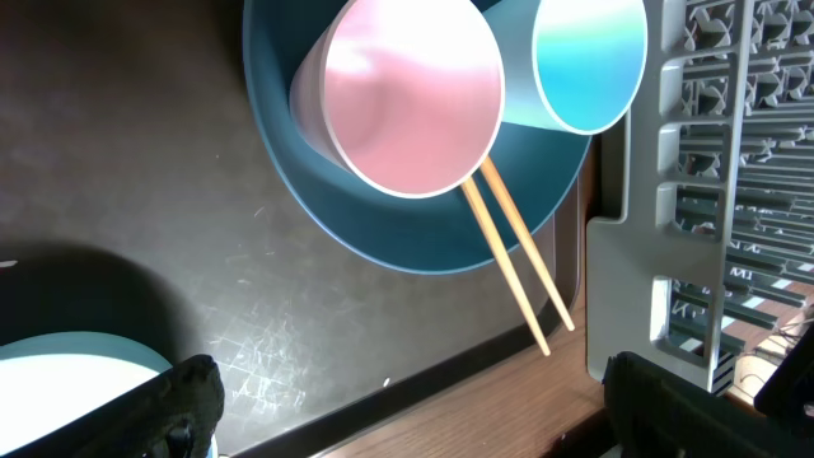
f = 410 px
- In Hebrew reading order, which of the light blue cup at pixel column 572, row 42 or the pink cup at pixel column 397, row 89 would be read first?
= the light blue cup
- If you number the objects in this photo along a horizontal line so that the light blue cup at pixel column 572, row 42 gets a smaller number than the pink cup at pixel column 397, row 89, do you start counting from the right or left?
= right
